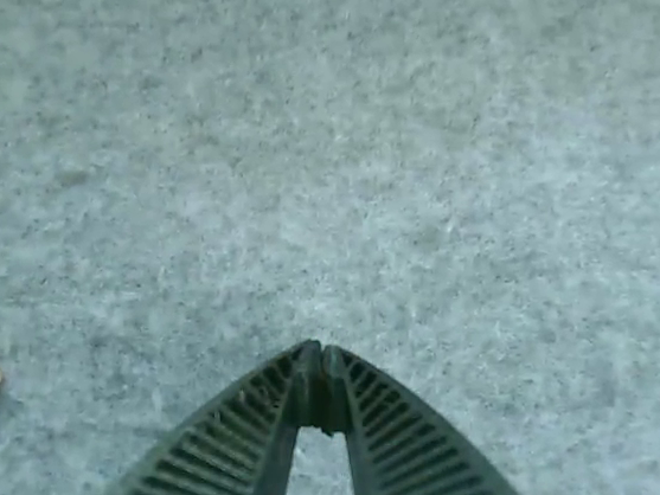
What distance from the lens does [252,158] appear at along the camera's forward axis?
198 mm

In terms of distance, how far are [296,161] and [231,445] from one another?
0.122m

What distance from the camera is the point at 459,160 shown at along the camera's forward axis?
0.187 metres

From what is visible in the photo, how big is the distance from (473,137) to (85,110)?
5.85 inches

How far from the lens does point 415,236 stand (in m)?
0.179

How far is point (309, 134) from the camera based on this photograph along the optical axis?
198 millimetres

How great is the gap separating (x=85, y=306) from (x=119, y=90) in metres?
0.087

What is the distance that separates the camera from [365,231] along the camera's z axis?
0.182 metres

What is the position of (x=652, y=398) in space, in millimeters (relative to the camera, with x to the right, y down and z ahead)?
(94, 44, 152)

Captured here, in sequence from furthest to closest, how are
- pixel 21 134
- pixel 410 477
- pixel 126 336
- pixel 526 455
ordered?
pixel 21 134 > pixel 126 336 > pixel 526 455 > pixel 410 477

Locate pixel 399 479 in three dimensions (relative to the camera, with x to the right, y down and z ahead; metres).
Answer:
(0.011, 0.037, 0.084)

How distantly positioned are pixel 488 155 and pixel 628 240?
0.176ft

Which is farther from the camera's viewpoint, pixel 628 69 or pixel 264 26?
pixel 264 26

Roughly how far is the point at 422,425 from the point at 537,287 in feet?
0.297

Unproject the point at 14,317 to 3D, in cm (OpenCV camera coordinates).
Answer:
(-10.6, 2.4, 18.7)

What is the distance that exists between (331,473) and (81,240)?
0.118 metres

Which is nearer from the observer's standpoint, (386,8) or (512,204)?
(512,204)

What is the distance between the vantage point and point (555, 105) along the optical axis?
0.191 m

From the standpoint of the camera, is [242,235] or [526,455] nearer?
[526,455]

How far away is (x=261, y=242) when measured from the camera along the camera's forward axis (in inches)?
7.29

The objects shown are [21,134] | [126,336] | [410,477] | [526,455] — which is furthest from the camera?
[21,134]

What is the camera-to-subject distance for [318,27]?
21.6 centimetres

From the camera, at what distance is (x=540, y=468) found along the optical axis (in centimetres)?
15.0
